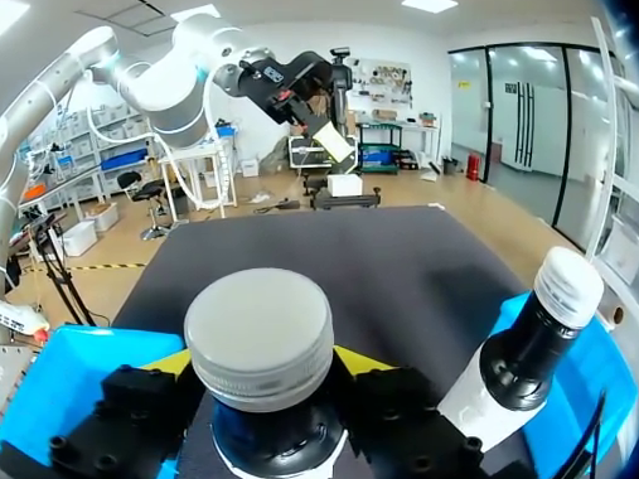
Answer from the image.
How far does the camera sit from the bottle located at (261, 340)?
7 cm
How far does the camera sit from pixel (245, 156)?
383 cm
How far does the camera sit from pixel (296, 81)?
29 cm
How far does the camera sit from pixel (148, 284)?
37 cm
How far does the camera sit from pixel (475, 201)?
291 cm
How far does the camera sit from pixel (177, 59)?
30 cm
